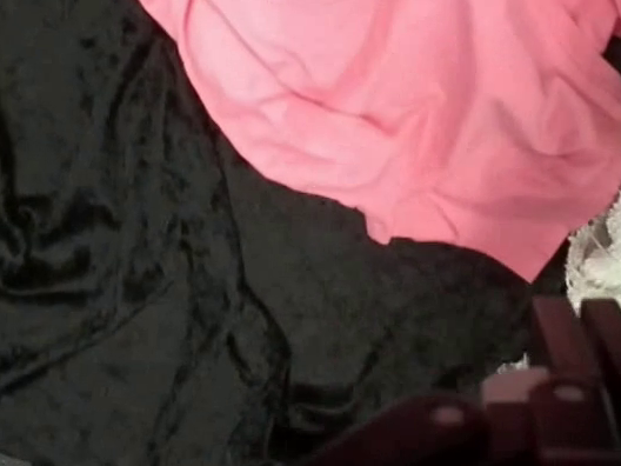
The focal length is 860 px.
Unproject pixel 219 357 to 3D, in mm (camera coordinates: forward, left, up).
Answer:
(525, 53, -74)

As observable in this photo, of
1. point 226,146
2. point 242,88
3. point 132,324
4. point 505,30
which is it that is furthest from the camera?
point 132,324

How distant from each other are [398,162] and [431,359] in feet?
0.421

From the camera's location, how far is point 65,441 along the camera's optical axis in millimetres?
561

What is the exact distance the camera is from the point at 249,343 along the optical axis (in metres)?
0.516

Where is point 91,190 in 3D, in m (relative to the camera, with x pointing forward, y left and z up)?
(0.503, 0.121, 0.024)

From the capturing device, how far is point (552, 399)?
0.390 ft

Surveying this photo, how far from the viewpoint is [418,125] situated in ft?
1.409

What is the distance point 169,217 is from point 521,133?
0.671 feet

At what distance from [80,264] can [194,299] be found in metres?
0.068

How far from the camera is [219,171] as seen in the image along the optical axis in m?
0.487

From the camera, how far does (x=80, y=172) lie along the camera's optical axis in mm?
500

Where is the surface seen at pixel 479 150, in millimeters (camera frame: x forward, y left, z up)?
(424, -85, 42)

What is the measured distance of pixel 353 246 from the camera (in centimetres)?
49.1

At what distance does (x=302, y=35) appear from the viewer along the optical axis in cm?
43.1

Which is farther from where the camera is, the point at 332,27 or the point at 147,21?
the point at 147,21

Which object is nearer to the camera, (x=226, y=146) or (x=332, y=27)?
(x=332, y=27)

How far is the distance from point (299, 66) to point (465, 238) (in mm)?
126

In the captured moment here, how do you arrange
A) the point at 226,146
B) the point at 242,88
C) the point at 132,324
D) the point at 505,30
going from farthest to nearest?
the point at 132,324 > the point at 226,146 > the point at 242,88 > the point at 505,30

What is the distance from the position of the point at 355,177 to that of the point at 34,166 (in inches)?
7.24

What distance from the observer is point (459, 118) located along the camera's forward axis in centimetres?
42.0

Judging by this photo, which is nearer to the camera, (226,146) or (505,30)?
(505,30)
